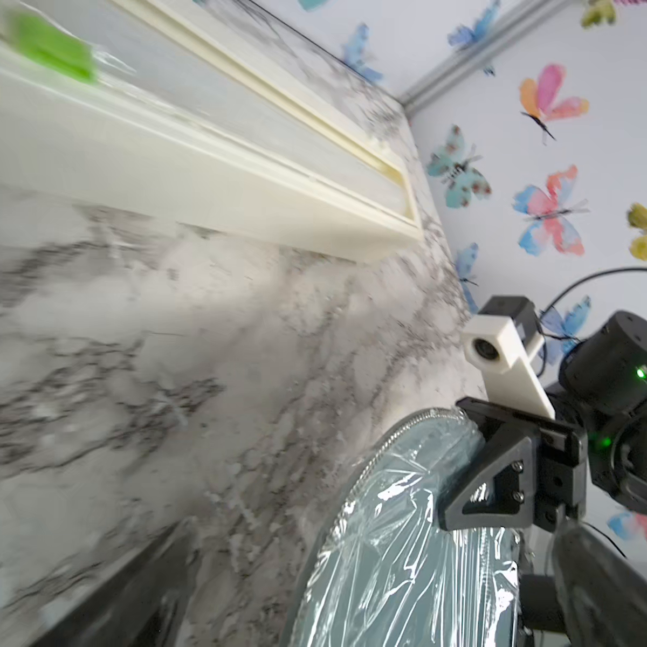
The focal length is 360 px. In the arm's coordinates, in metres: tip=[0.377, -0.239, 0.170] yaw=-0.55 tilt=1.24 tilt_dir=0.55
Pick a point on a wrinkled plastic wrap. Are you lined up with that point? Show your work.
Wrinkled plastic wrap: pixel (407, 503)
Where the gripper would land, going straight down: (117, 548)
Error right in the picture ≈ 0.075 m
Error up in the picture ≈ 0.017 m
Picture right, in the arm's axes = (cos(yaw), sin(yaw)) = (cos(-0.55), sin(-0.55)) = (0.853, -0.523)
Picture up, in the arm's axes = (-sin(yaw), cos(yaw)) = (0.523, 0.853)
Move = error right × picture right + error up × picture up = 0.075 × (0.853, -0.523) + 0.017 × (0.523, 0.853) = (0.073, -0.025) m
Target = tip + move = (0.377, -0.239) + (0.073, -0.025) = (0.450, -0.264) m
Length of the move = √(0.073² + (-0.025)²) = 0.077 m
Lined up (within 0.02 m)? 0.077 ≥ 0.02, so no
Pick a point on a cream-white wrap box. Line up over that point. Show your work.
Cream-white wrap box: pixel (184, 139)
Where the gripper would land, going straight down: (117, 548)
Error right in the picture ≈ -0.056 m (as if seen from straight overhead; perspective puts the point's pixel right of the landing spot)
Error up in the picture ≈ 0.156 m
Picture right, in the arm's axes = (cos(yaw), sin(yaw)) = (cos(-0.55), sin(-0.55)) = (0.853, -0.523)
Picture up, in the arm's axes = (-sin(yaw), cos(yaw)) = (0.523, 0.853)
Move = error right × picture right + error up × picture up = -0.056 × (0.853, -0.523) + 0.156 × (0.523, 0.853) = (0.034, 0.162) m
Target = tip + move = (0.377, -0.239) + (0.034, 0.162) = (0.411, -0.077) m
Length of the move = √(0.034² + 0.162²) = 0.166 m
Lined up before the move (within 0.02 m)? 0.166 ≥ 0.02, so no
